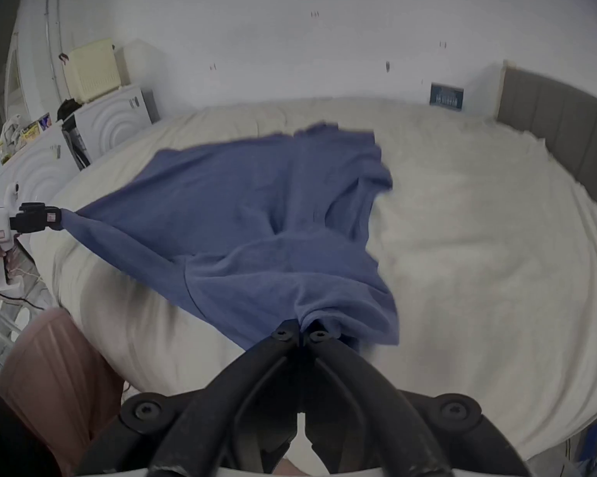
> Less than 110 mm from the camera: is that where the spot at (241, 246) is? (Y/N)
N
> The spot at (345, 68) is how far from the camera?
840 mm
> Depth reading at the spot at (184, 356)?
192 mm
